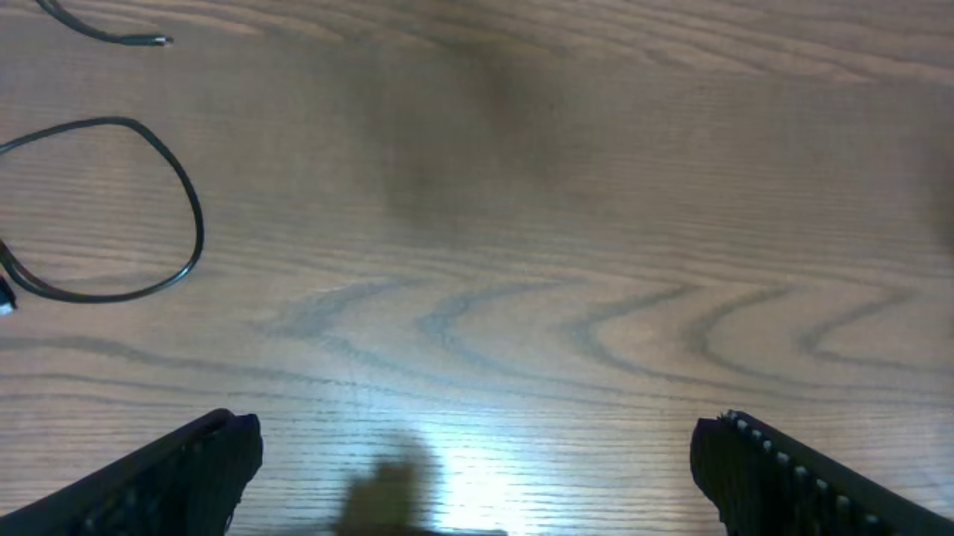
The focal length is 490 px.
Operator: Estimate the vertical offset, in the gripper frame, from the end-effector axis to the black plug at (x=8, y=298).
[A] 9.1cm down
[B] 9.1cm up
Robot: [A] 9.1cm down
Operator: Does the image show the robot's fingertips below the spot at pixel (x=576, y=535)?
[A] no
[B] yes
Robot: [A] no
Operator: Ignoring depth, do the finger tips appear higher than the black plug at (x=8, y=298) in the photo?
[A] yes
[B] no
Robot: [B] no
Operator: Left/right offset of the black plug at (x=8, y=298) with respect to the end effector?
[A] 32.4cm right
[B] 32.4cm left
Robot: [B] 32.4cm left
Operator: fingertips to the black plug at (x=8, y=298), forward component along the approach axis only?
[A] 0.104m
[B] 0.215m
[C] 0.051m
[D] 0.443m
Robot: [B] 0.215m
